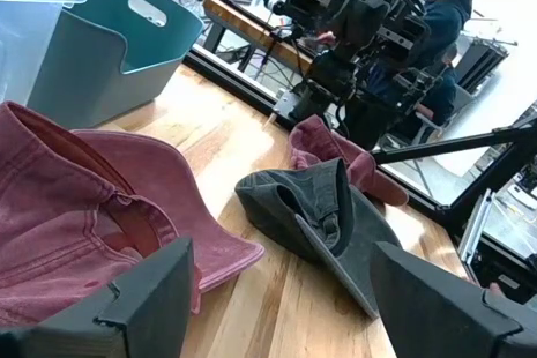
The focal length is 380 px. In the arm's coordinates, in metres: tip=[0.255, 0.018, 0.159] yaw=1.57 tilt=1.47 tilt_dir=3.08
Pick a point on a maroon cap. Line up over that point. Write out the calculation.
Maroon cap: at (64, 216)
Spot straight below the gripper: below the picture
Offset right in the picture ≈ -0.100 m
Offset up in the picture ≈ 0.143 m
Picture right, in the arm's axes = (cos(yaw), sin(yaw)) = (cos(1.57), sin(1.57)) = (0.001, 1.000)
Picture up, in the arm's axes = (-sin(yaw), cos(yaw)) = (-1.000, 0.001)
Move = offset right × picture right + offset up × picture up = -0.100 × (0.001, 1.000) + 0.143 × (-1.000, 0.001) = (-0.143, -0.100) m
Goal = tip + move = (0.255, 0.018) + (-0.143, -0.100) = (0.112, -0.082) m
Distance to move = √((-0.143)² + (-0.100)²) = 0.174 m
Already lined up (within 0.02 m)? 0.174 ≥ 0.02, so no
